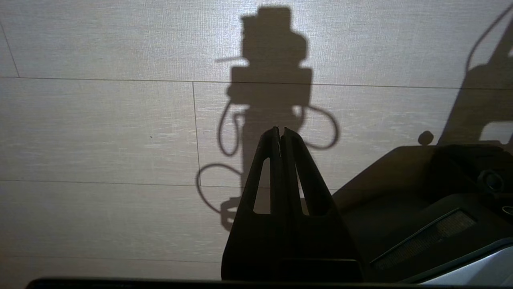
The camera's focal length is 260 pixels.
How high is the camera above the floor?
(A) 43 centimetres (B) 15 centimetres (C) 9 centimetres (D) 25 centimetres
(A)
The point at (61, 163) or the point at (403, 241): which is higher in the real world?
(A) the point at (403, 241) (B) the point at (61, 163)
(A)
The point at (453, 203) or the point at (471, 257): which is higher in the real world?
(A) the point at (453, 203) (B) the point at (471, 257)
(B)
